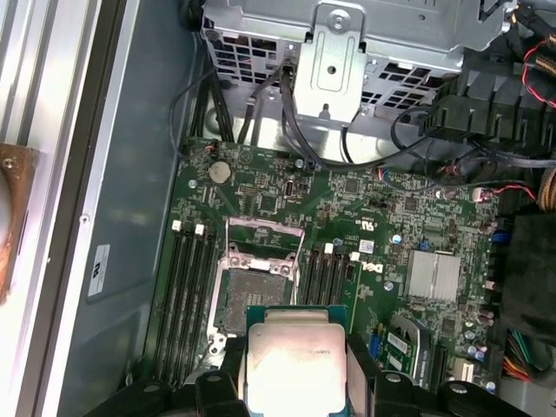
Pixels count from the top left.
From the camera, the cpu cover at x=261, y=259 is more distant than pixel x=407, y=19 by 6.1 centimetres.
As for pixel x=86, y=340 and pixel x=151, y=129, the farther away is pixel x=151, y=129.
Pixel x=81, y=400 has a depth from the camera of 21.1 centimetres.
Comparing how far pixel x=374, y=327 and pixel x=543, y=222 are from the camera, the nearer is pixel x=543, y=222.
